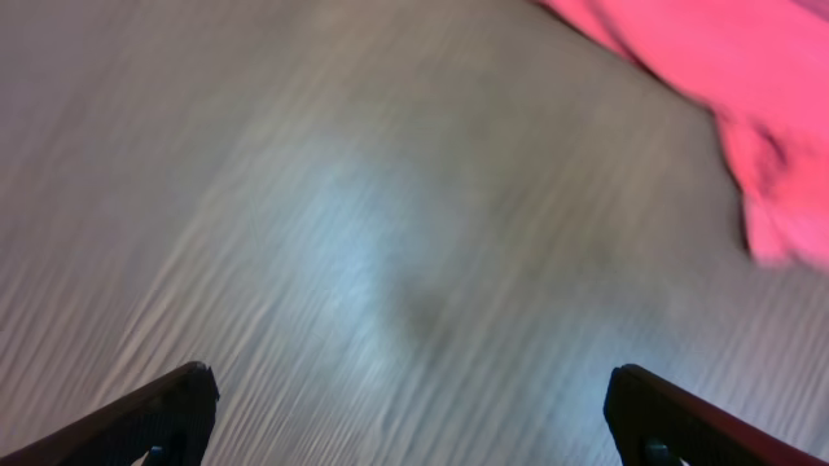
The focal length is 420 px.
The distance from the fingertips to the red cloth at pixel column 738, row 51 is twenty-eight centimetres.
